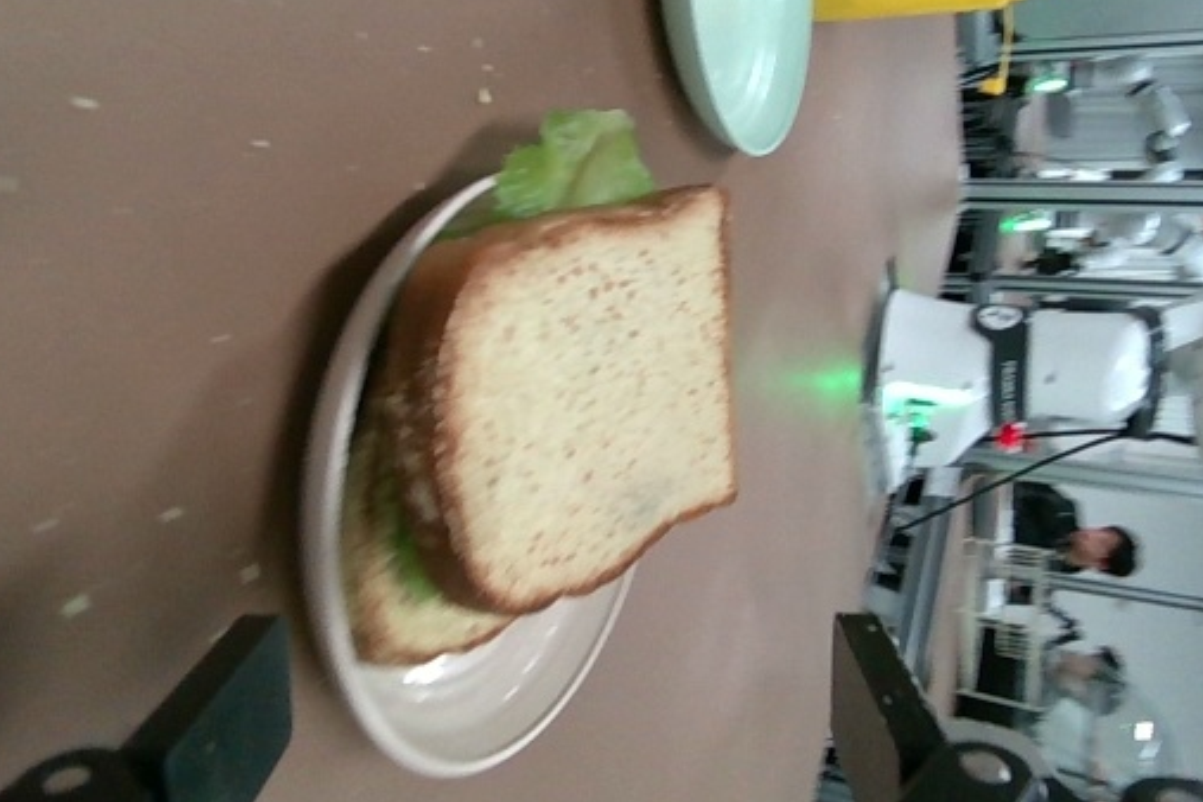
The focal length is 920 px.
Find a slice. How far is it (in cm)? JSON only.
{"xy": [558, 345], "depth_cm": 26.6}
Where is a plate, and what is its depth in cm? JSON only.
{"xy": [454, 715], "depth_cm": 30.5}
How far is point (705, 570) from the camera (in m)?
0.550
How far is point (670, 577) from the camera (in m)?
0.501
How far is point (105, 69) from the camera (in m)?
0.202
